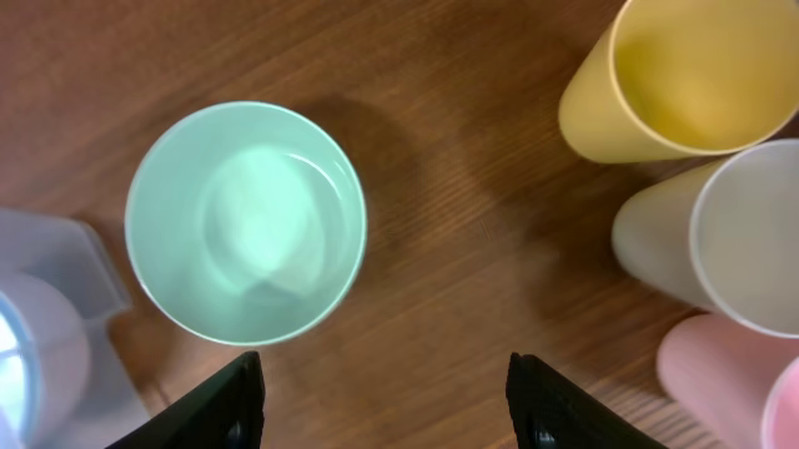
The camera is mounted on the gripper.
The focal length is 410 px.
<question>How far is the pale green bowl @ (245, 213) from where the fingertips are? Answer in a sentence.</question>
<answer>I'd put it at 180 mm.</answer>
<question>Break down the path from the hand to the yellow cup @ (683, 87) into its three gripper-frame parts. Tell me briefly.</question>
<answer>151 mm right, 48 mm up and 152 mm forward.</answer>
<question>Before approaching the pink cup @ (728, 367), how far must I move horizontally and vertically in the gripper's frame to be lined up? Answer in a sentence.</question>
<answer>It's 147 mm right and 61 mm down.</answer>
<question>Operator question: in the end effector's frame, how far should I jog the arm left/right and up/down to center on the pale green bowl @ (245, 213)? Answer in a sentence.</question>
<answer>It's 92 mm left and 25 mm down.</answer>
